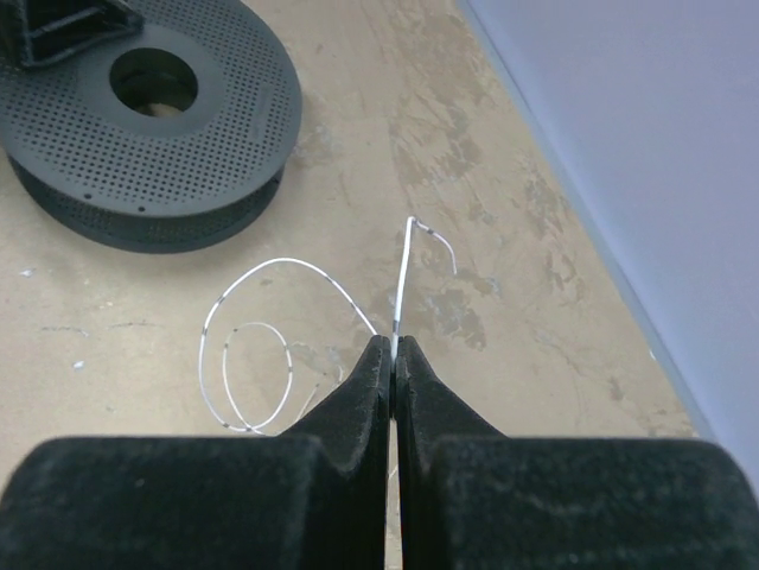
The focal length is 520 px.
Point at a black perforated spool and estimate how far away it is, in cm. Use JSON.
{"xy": [157, 183], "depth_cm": 32.3}
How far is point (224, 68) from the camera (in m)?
0.366
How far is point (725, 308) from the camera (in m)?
0.496
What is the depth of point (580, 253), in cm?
53.5
